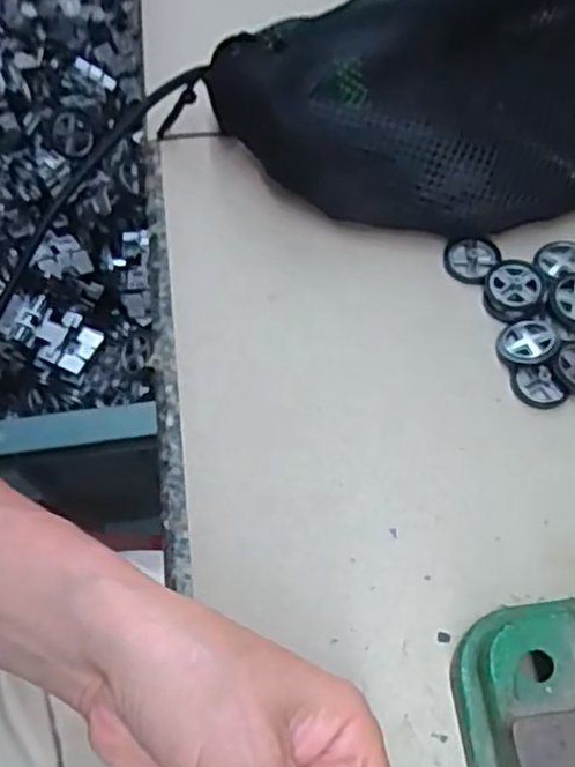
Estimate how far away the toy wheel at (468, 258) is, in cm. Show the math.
Endpoints: (442, 258), (501, 258)
True size ≈ 2.9 cm
Size in pixels = 501 - 442 = 59 px
Focal length ≈ 770 px
Depth = focal length * true size / size in pixels = 770 * 2.9 / 59 = 37.8 cm
